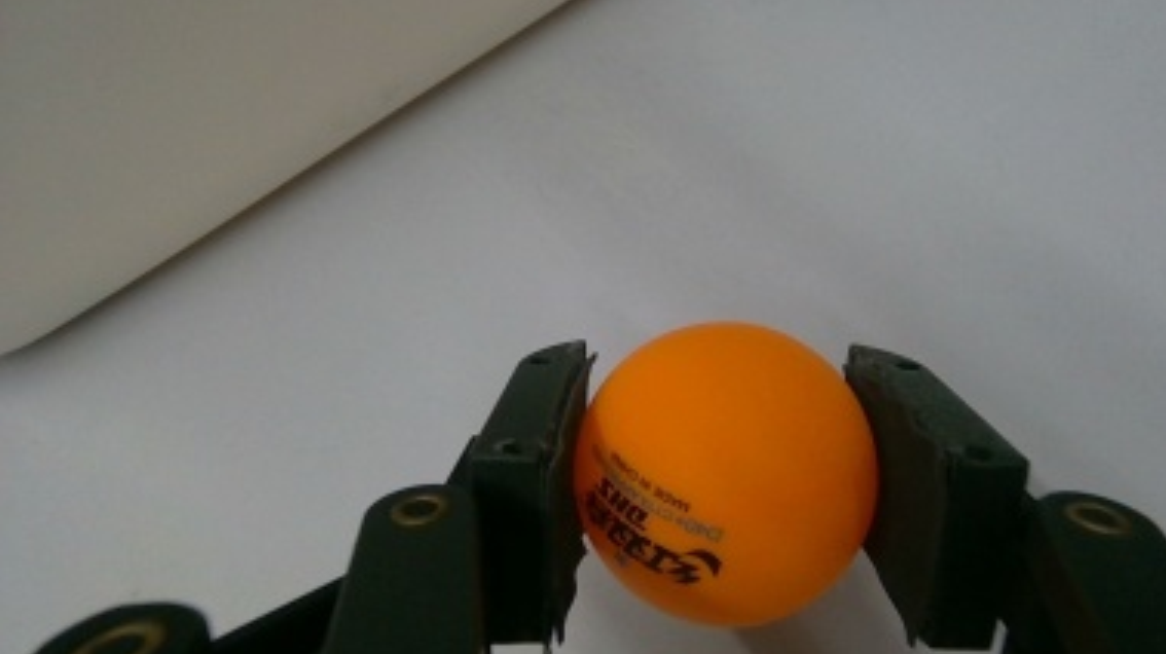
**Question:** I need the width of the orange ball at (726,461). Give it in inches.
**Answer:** 1.3 in

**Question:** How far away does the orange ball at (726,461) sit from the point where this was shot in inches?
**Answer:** 2.4 in

